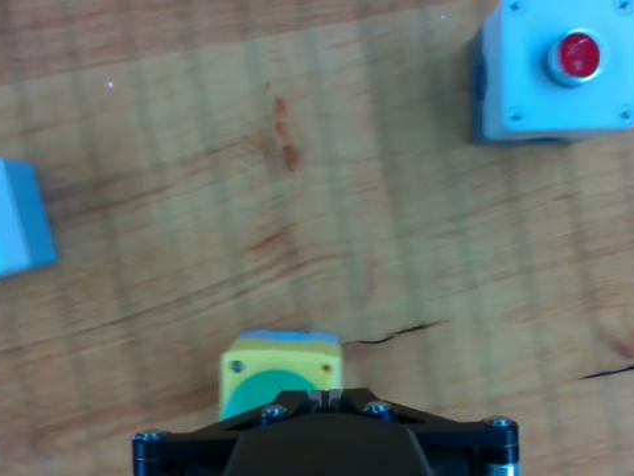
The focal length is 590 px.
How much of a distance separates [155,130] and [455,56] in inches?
8.38

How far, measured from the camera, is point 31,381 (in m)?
0.424

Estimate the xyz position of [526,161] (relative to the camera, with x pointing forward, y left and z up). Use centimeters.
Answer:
(41.3, -14.6, 5.3)

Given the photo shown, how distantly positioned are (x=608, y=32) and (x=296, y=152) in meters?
0.203

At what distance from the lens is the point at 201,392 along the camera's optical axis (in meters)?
0.423

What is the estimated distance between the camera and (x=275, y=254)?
41.9cm

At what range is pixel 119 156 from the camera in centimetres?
41.8

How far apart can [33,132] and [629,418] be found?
0.463 m

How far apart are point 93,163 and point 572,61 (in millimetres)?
310

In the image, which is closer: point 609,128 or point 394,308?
point 609,128

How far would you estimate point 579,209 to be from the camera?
414 mm

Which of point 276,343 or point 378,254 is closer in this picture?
point 276,343

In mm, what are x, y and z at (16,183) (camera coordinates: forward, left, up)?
(389, 192, 35)

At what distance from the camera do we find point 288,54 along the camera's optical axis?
413 mm

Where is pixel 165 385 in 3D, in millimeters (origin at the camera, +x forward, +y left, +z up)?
(423, 107, -104)

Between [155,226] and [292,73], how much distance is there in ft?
0.468

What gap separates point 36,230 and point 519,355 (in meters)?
0.340

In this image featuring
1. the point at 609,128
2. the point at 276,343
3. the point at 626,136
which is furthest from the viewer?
the point at 626,136

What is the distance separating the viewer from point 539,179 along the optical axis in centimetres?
41.4

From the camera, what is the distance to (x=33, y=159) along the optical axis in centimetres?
41.8

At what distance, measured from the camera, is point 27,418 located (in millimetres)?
425

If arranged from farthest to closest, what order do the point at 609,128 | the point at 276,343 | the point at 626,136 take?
1. the point at 626,136
2. the point at 276,343
3. the point at 609,128

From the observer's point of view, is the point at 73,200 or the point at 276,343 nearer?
the point at 276,343
